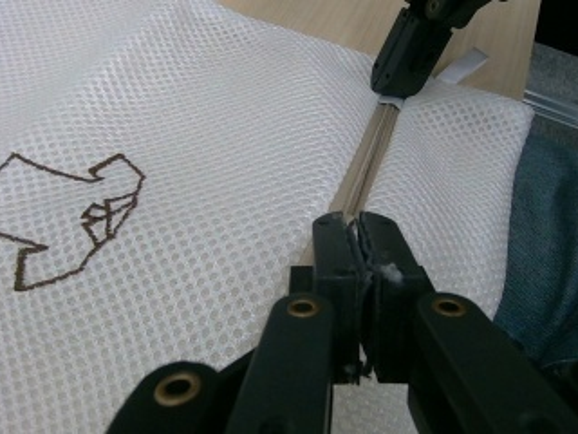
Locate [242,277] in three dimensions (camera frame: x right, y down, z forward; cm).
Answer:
(-1.7, 2.3, 15.2)

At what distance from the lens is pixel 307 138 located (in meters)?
0.190

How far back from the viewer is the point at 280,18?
0.779ft

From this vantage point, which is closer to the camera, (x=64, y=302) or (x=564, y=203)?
(x=64, y=302)

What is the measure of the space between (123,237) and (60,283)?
2.7 cm

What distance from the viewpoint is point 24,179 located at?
0.175m

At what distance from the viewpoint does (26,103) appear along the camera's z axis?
0.194 meters

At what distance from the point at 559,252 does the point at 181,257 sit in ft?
0.752

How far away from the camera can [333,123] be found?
0.638 feet

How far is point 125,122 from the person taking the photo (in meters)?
0.191

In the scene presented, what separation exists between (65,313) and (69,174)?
0.062 m

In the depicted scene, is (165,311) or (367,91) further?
(367,91)

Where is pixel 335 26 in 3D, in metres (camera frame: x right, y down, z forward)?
(0.029, -0.117, 0.238)

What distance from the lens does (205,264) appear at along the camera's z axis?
157 mm

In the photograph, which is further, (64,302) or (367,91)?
(367,91)

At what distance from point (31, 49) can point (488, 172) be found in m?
0.237

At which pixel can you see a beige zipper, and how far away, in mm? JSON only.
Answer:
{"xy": [367, 163], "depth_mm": 183}

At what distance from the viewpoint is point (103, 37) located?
217 millimetres
